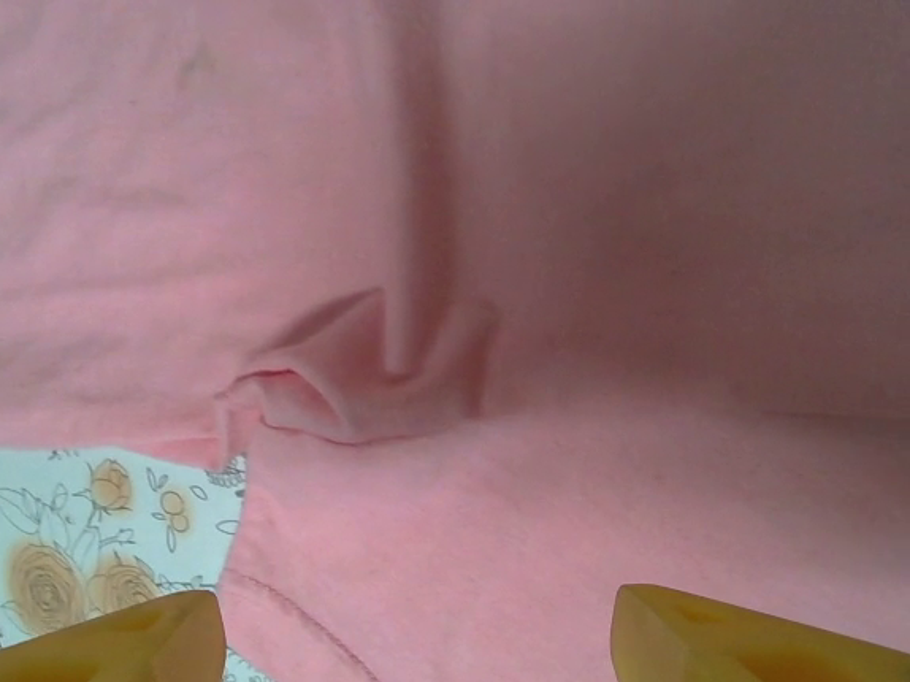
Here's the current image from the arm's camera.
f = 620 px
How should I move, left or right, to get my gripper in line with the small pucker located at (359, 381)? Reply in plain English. I'm going with left.
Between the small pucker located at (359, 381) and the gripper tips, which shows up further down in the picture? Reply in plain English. In the picture, the gripper tips appear further down.
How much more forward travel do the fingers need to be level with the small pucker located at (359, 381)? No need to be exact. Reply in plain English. 62 millimetres ahead.
